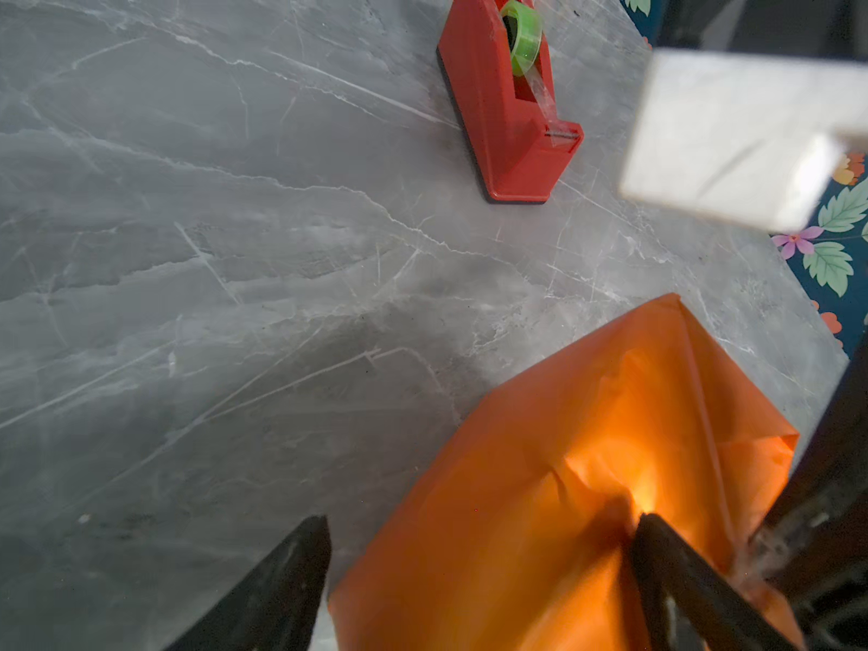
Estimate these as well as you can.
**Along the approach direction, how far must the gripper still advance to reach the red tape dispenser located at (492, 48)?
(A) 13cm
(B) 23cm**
B

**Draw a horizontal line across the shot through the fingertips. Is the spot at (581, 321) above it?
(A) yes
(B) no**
A

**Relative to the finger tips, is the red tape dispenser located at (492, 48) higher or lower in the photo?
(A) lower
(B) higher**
B

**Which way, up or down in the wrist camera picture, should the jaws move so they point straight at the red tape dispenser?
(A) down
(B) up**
B

